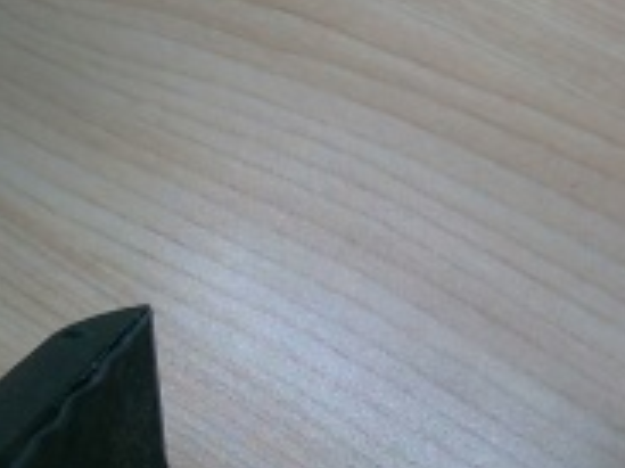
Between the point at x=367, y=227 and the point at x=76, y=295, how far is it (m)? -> ~0.058 metres
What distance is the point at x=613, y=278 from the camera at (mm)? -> Somewhere near 135 millimetres.
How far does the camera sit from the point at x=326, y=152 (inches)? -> Its depth is about 6.2 inches.
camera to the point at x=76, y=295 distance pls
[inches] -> About 5.9 inches from the camera.
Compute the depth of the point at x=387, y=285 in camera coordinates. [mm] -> Somewhere near 141 millimetres.
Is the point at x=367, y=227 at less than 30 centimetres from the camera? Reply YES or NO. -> YES
